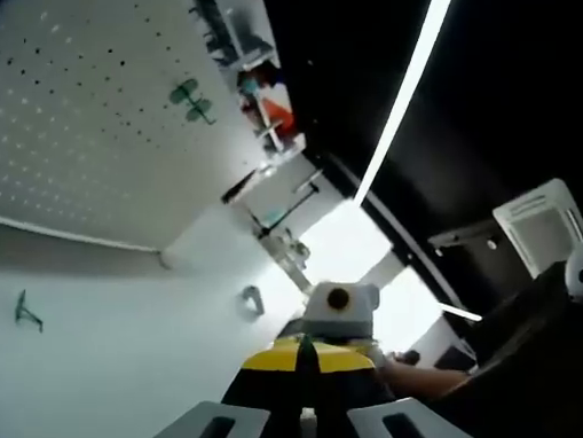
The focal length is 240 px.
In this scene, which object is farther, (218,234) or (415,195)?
(415,195)

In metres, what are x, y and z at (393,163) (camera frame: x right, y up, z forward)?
(1.586, 0.884, 3.518)

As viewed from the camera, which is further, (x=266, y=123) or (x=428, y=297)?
(x=428, y=297)

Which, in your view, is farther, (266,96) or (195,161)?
(266,96)

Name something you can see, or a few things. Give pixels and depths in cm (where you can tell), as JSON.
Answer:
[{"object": "loose green hook", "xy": [25, 311]}, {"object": "white table", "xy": [127, 385], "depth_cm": 21.4}, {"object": "white pegboard", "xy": [81, 110]}]

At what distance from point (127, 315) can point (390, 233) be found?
18.870ft

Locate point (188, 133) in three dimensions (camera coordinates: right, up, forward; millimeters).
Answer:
(-169, 140, 356)

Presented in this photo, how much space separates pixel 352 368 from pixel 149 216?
486mm

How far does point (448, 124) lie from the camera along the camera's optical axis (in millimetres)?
2051

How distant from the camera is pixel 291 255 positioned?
3827 mm

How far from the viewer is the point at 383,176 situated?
406.0cm

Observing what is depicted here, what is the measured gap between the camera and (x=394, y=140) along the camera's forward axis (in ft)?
10.078

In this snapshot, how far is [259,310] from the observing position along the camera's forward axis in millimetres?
852

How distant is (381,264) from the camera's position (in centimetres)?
514.2

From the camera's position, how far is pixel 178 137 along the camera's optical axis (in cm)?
34.6

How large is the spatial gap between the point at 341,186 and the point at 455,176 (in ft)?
11.299

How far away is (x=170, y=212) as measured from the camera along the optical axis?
48.6cm

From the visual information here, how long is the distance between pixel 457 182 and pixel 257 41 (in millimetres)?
3061
